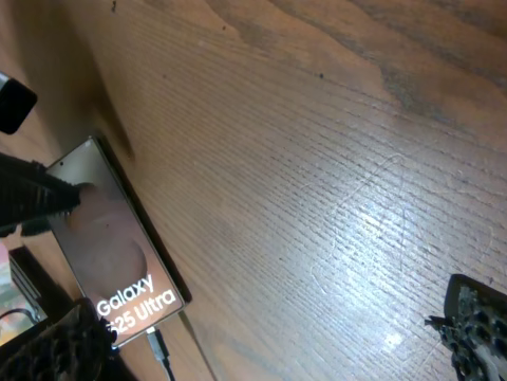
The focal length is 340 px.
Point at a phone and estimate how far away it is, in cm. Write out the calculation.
Position in the image: (121, 274)
Edges: (62, 159), (152, 324)
Apparent span = √((152 − 62)² + (324 − 159)²) = 188 px
Real span ≈ 16.8 cm
Depth = focal length × real span ÷ apparent span = 340 × 16.8 ÷ 188 = 30.4 cm
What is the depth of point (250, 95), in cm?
18.5
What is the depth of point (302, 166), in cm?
17.6
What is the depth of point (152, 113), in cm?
24.0
